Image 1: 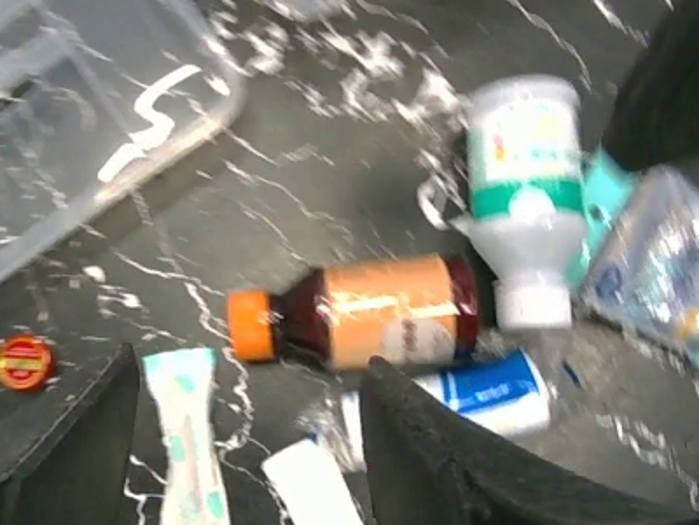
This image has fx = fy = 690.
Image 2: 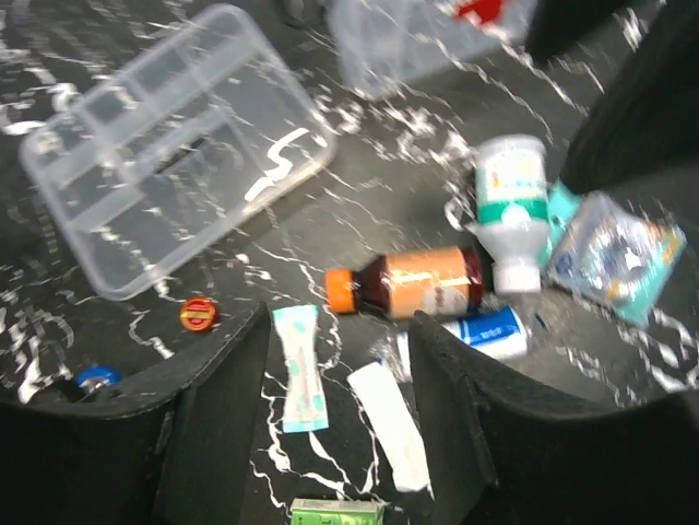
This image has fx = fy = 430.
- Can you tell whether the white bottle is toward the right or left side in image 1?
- right
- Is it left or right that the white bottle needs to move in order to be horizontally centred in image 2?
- left
